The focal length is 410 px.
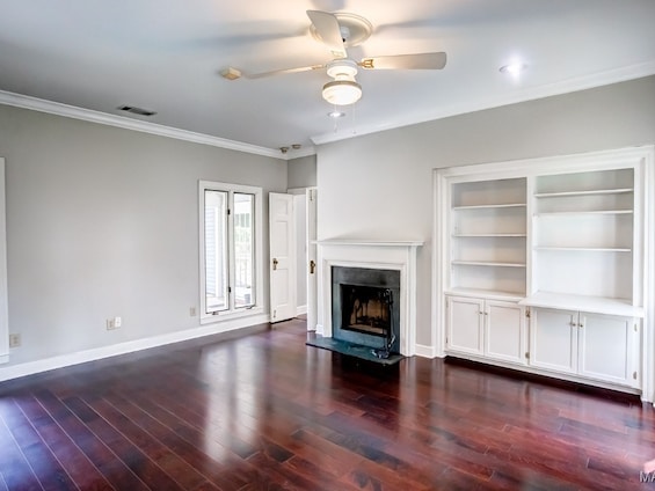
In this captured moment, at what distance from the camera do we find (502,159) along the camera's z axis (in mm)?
4090

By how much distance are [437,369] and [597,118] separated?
9.12ft

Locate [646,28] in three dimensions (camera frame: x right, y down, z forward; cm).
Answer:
(213, -145, 267)

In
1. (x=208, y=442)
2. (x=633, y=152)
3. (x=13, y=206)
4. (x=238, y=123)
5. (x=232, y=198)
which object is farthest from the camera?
(x=232, y=198)

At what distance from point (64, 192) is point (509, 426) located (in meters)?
4.80

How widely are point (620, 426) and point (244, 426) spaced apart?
276 cm

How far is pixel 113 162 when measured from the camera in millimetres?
4878

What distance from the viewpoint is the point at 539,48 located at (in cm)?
296

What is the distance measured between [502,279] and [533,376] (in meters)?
1.05

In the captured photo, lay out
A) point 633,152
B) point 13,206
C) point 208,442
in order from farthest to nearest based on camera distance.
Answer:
point 13,206 > point 633,152 > point 208,442

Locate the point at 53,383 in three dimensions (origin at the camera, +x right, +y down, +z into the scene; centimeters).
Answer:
(-260, 132, 403)

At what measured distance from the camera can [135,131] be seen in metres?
5.06

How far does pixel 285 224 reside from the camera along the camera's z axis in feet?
22.4

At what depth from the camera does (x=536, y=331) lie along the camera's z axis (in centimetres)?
392

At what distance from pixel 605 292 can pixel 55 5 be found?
15.9 ft

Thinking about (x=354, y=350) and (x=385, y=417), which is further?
(x=354, y=350)

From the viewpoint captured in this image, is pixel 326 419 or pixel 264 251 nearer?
pixel 326 419

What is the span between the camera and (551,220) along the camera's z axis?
409cm

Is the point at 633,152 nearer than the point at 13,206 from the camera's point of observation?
Yes

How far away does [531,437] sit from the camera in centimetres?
281

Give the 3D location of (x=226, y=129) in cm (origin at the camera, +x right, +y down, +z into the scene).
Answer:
(-128, -149, 531)

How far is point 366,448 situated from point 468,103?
11.2 ft

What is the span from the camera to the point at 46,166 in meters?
4.38
